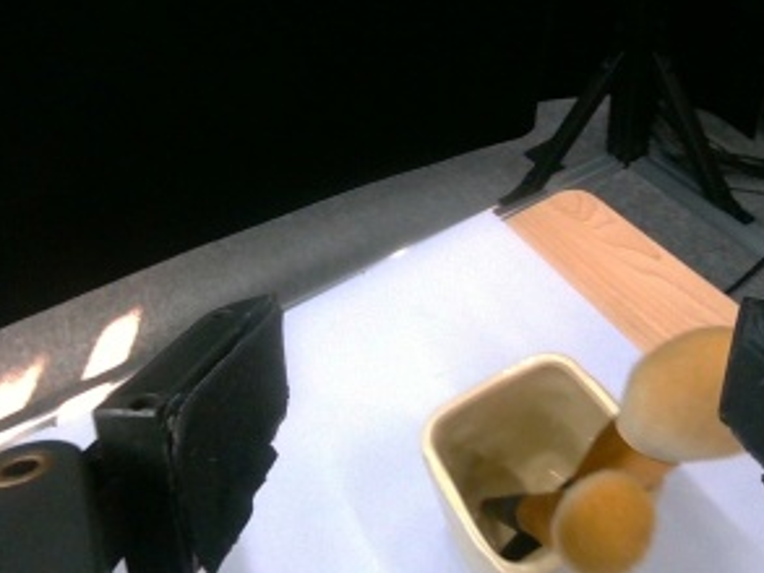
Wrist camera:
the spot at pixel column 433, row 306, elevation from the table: 0.00m
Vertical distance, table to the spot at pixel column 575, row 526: 0.16m
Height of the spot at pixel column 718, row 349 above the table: 0.18m
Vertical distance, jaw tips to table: 0.24m
